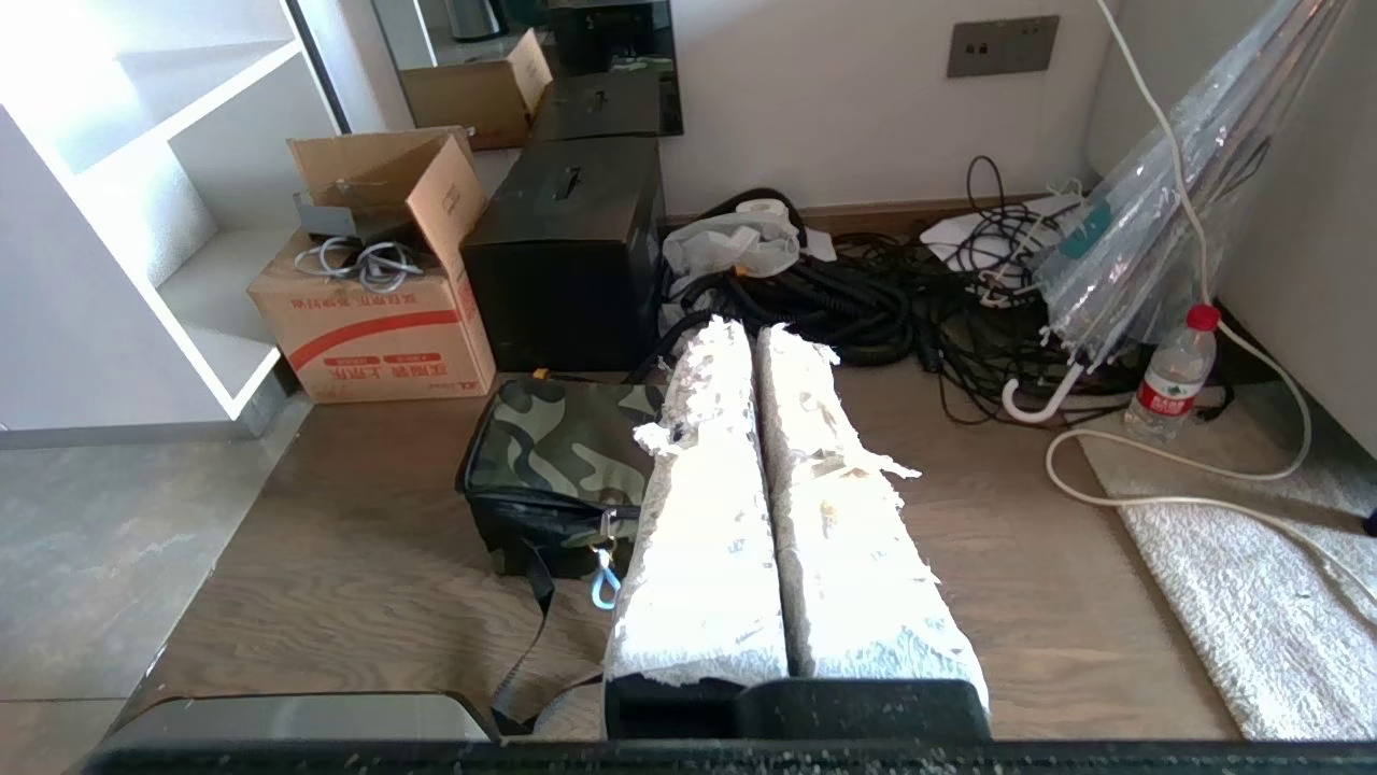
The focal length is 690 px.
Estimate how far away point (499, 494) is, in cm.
78.2
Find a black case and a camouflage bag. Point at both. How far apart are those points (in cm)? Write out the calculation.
Black case: pixel (599, 106), depth ≈ 137.5 cm
Camouflage bag: pixel (556, 466), depth ≈ 80.2 cm
Offset across the image ≈ 65.8 cm
Depth offset = 137.5 − 80.2 = 57.3 cm
Distance = √(offset across the image² + depth offset²) = √(65.8² + 57.3²) = 87.3 cm
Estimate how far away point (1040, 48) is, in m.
1.216
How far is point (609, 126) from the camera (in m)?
1.324
